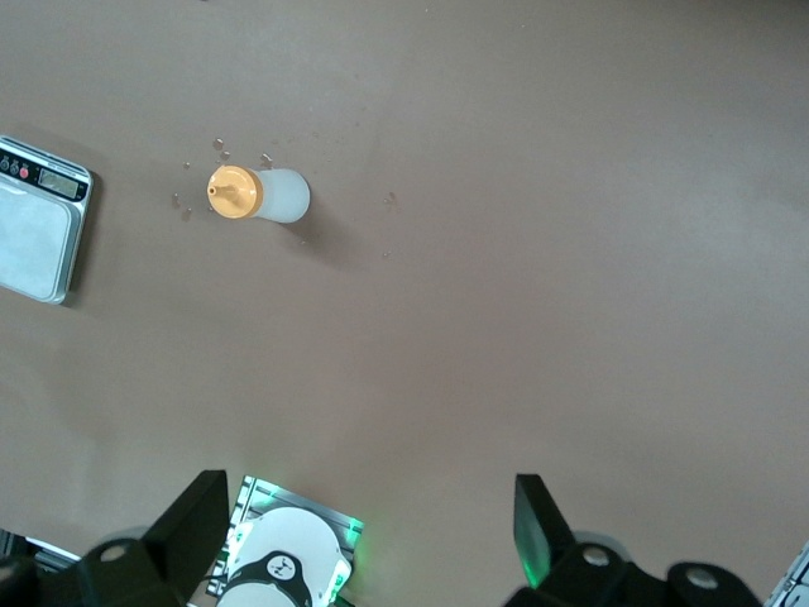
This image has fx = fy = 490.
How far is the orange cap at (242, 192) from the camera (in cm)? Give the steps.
Actual size ≈ 5.4 cm
Edges: (207, 192), (262, 192)
Size in pixels = 262 - 207 = 55 px
Depth = focal length * actual size / size in pixels = 490 * 5.4 / 55 = 48.1 cm
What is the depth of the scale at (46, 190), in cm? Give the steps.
Actual size ≈ 20.5 cm
Edges: (46, 152), (46, 301)
Size in pixels = 301 - 152 = 149 px
Depth = focal length * actual size / size in pixels = 490 * 20.5 / 149 = 67.4 cm
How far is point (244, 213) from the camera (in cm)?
50.5
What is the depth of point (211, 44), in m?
0.628
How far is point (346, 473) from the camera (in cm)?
73.0
